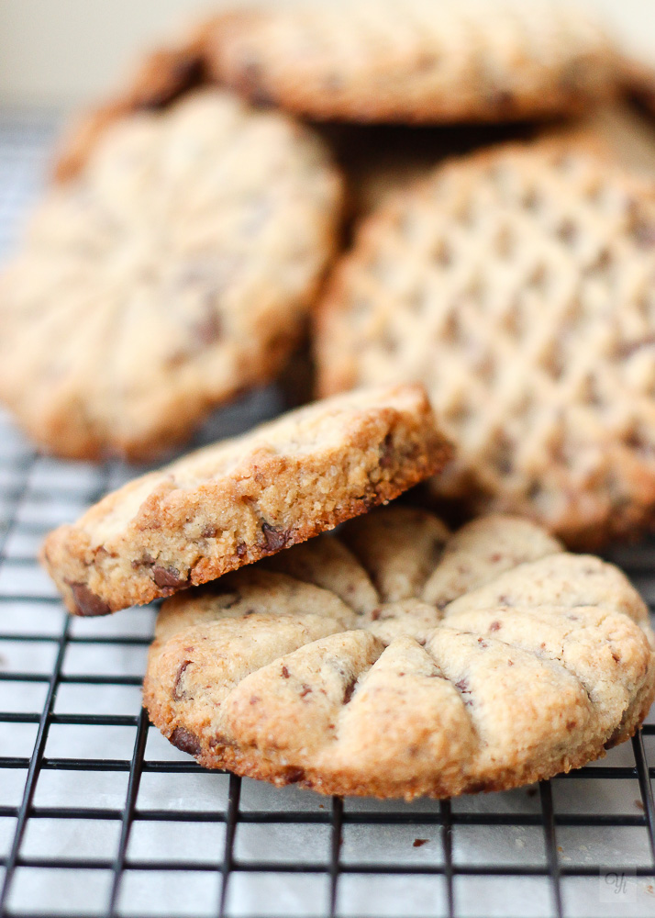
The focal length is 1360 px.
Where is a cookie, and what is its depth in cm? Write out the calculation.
Pixel: (246, 498)
Edge pixels: (53, 578), (433, 419)
Apparent size = √((433 - 53)² + (578 - 419)²) = 412 px
Physical size ≈ 6.0 cm
Depth = focal length · physical size / apparent size = 1360 · 6.0 / 412 = 19.8 cm
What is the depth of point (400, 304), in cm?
25.8
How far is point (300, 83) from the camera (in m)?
0.260
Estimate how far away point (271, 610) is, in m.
0.205
